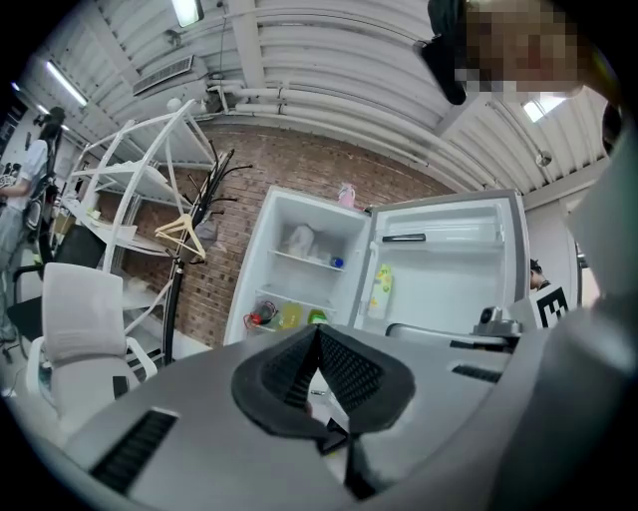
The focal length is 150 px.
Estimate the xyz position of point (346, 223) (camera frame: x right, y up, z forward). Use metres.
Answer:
(0.134, 0.152, 0.722)

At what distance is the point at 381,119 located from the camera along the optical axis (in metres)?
1.033

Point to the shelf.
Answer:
(305, 260)

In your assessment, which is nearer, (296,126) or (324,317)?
(324,317)

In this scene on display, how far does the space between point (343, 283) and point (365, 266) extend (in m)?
0.275

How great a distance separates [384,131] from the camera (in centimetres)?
115.2

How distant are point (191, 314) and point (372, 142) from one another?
2.335 meters

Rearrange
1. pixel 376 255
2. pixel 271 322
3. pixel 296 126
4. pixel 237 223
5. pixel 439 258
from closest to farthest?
pixel 439 258 → pixel 376 255 → pixel 271 322 → pixel 237 223 → pixel 296 126

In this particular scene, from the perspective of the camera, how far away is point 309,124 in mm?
1248

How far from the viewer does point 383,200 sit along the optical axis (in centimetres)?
133.5

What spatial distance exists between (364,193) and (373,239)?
95.2 cm

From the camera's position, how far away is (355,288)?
627mm

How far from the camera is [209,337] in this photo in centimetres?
100.8

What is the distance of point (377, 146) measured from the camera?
136.7 centimetres

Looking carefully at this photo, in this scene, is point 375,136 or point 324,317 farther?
point 375,136

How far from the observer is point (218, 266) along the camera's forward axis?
110.3 cm

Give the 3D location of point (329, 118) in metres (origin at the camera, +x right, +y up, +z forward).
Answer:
(0.097, 1.267, 1.123)

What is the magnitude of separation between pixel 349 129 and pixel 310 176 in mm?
627
